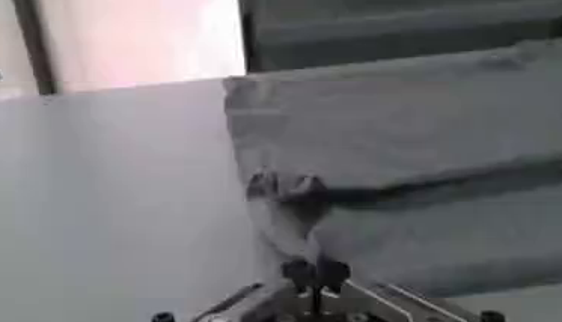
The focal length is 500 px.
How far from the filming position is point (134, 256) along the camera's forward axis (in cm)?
26.3

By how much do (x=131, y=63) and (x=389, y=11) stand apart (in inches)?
35.57

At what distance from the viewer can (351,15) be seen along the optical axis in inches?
41.76

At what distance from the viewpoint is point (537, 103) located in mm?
404

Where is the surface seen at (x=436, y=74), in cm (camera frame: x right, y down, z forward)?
(15.3, -8.6, 48.6)

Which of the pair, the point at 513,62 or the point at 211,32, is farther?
the point at 211,32

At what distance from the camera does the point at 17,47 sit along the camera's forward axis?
159.9 centimetres

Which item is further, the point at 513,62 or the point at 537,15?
the point at 537,15

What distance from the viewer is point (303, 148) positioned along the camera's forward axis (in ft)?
1.18

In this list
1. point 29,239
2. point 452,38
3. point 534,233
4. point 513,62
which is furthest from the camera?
point 452,38

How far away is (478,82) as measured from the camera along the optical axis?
0.46 metres

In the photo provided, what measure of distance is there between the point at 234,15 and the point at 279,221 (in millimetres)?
1357

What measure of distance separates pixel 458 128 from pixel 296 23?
727 mm

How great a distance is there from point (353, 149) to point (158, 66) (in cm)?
137.7

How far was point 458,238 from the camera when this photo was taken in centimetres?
25.2

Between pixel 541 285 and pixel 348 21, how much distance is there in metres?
0.88

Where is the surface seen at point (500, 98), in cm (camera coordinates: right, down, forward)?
(18.6, -5.3, 41.7)

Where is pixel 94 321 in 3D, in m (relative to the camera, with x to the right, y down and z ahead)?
(-0.083, 0.071, 0.222)

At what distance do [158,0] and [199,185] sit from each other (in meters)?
1.34

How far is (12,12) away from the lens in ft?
5.09

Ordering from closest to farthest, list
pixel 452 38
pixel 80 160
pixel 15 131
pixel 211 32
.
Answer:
pixel 80 160
pixel 15 131
pixel 452 38
pixel 211 32

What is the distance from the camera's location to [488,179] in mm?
301

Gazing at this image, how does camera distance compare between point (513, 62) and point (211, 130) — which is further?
point (513, 62)
